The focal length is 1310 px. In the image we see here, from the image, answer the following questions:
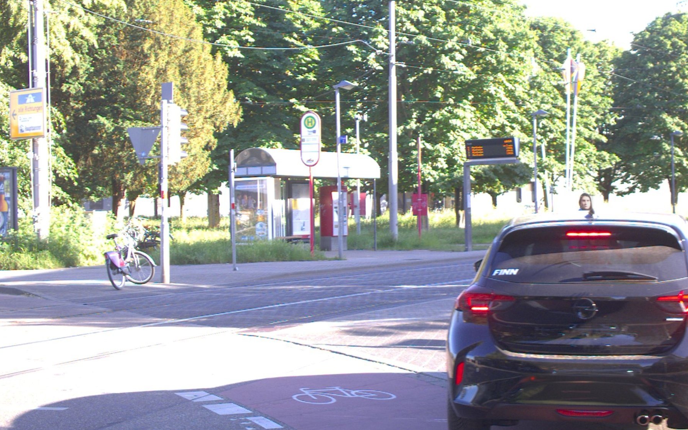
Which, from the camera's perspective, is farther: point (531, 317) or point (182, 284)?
point (182, 284)

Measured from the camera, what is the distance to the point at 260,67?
53958 millimetres

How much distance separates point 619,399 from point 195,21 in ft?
118

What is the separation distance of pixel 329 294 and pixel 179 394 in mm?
11301

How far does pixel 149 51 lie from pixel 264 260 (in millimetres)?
13897

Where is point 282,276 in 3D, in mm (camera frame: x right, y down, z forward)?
(-1244, 1234, 26627)

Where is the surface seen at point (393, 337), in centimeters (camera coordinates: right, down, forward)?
(57, 139, 1496)

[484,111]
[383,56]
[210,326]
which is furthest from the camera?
[484,111]

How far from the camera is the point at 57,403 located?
10.2 meters

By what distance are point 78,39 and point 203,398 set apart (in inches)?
1179

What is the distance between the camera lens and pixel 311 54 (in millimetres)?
58865

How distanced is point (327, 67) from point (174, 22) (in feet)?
65.1

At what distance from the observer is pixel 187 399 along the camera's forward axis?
10.3m

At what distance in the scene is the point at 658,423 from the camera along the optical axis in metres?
7.03

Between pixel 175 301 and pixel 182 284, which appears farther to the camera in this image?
pixel 182 284

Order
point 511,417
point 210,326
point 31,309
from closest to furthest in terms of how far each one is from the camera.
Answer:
point 511,417
point 210,326
point 31,309

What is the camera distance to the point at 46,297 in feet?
70.9

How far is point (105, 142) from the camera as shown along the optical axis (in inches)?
1661

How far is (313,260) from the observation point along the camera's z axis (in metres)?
30.8

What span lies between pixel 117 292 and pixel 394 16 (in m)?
30.7

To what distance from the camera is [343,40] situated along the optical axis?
2043 inches

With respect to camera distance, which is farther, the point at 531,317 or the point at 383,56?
the point at 383,56

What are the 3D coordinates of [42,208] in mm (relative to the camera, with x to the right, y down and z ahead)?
(-8959, -191, 38939)
